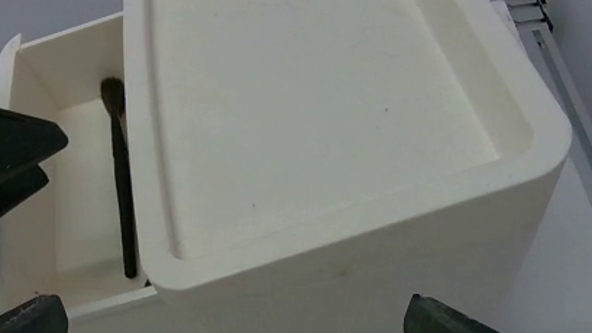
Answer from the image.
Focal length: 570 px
Q: How far are the tips of the gripper jaws from the box seen at (x=337, y=87)?
A: 19.9 centimeters
